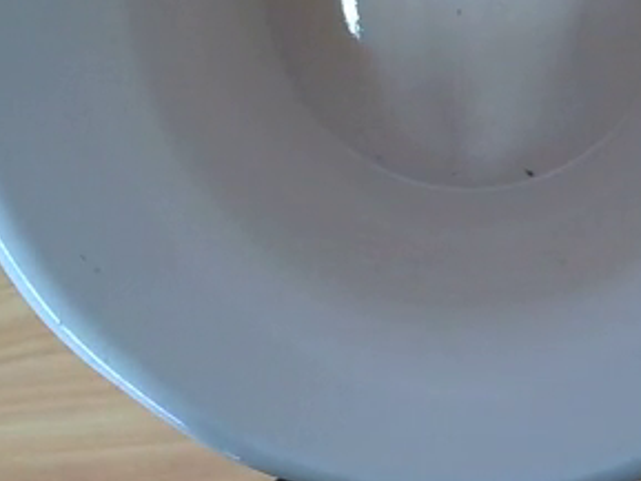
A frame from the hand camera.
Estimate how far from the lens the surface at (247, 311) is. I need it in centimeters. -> 10.2 cm
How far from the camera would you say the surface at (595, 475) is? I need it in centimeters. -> 8.2 cm
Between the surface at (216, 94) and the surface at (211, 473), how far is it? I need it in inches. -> 4.8 in
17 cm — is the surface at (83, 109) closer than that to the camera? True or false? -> true
